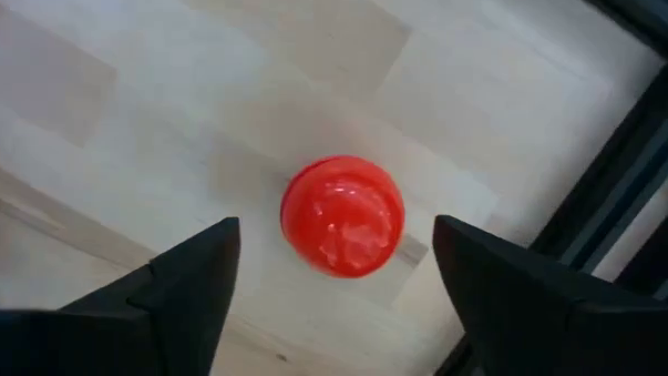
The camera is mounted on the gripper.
Prompt: The gripper tips — how far from the red ball (m)?
Response: 0.040 metres from the fingertips.

